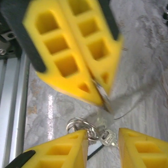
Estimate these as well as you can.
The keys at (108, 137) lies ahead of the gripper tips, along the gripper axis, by 9.6 cm.
